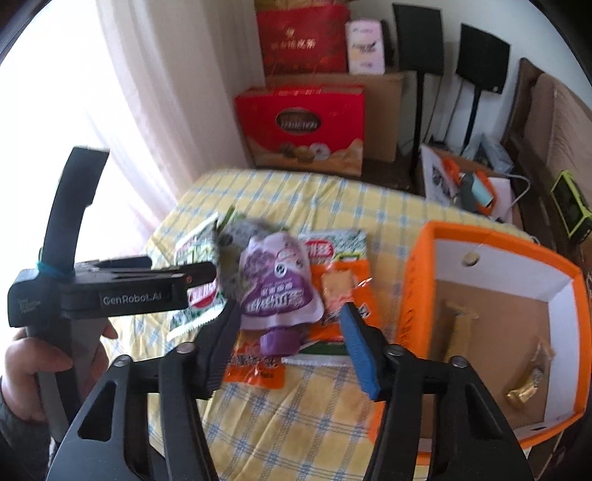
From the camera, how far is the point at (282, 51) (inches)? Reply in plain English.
Seen from the camera, the point at (282, 51) lies at a depth of 17.0 in.
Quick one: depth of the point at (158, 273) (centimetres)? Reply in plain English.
The z-distance from the camera to the point at (158, 273) is 12.1 cm.
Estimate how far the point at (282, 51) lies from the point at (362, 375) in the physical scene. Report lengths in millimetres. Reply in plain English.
The point at (282, 51) lies at a distance from the point at (362, 375) of about 663 mm.
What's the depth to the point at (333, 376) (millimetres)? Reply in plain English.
Relative to the camera, the point at (333, 376) sits at a depth of 169 mm.
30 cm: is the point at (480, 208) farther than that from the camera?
yep
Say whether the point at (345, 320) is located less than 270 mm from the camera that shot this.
yep
